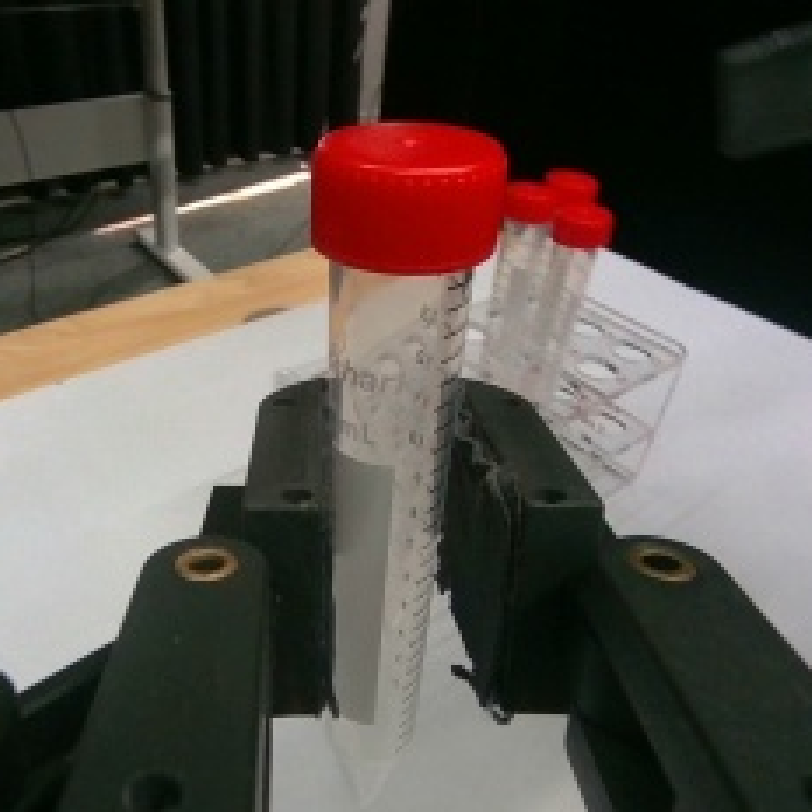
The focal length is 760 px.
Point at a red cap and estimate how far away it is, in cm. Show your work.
Position in the image: (407, 176)
Edges: (313, 199), (502, 199)
Size in pixels = 502 - 313 = 189 px
Actual size ~ 1.7 cm
Depth = focal length * actual size / size in pixels = 760 * 1.7 / 189 = 6.8 cm
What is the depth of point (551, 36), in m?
1.086
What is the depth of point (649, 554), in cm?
7.5
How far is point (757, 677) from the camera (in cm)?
5.7
